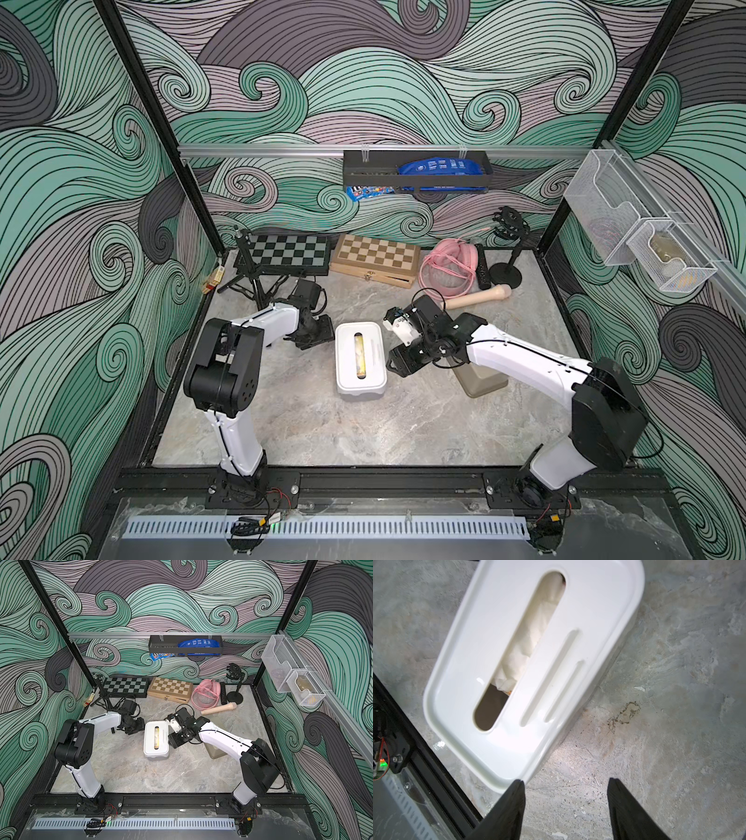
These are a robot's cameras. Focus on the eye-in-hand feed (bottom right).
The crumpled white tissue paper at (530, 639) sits 123 mm from the camera.
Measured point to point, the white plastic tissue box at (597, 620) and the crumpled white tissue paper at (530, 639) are 53 mm apart.
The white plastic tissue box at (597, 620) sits 100 mm from the camera.
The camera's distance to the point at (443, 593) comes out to 251 mm.
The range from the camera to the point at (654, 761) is 172 mm.
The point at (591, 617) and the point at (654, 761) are 159 mm apart.
